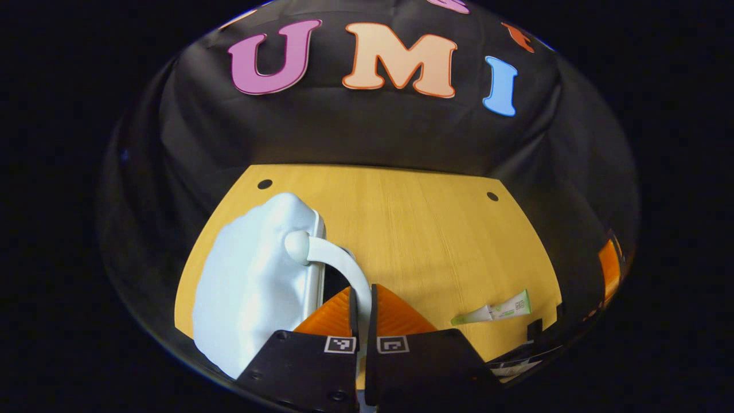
Input: Which is nearer to the camera, would you say: the point at (x=372, y=264) or the point at (x=469, y=163)?
Output: point at (x=372, y=264)
Input: How far into the scene is the point at (x=462, y=313), counting from the camera (cm)? A rough figure will do. Number only.
Output: 30
Input: What's the camera's distance to the point at (x=449, y=300) (cm)? A rough figure will do. Number only.
Output: 33
Input: Could you estimate how far the point at (x=412, y=267) is from the camera (cm)? A rough figure will do. Number only.
Output: 39
Input: From this vantage point, how far off is the point at (x=366, y=234) (cm)? A rough figure will do. Number only.
Output: 46
